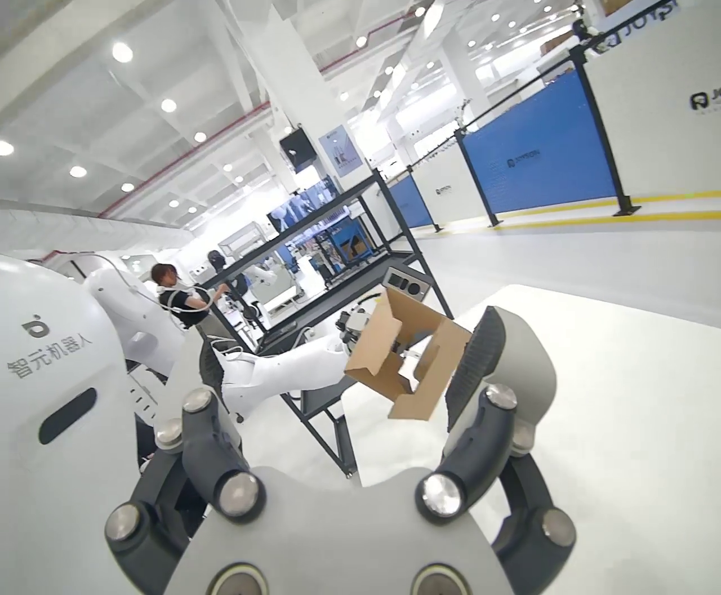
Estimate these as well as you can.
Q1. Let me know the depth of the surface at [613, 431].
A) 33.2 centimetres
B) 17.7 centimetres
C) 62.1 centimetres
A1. A

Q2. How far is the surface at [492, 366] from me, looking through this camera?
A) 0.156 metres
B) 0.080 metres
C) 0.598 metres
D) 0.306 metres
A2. B

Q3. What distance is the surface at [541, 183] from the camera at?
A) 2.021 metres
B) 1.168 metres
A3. A

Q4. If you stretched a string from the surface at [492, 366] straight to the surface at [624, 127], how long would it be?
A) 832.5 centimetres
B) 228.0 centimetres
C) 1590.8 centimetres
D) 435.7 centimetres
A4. B

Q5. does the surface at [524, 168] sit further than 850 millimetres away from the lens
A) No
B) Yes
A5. B

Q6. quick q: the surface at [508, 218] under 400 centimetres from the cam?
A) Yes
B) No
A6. A

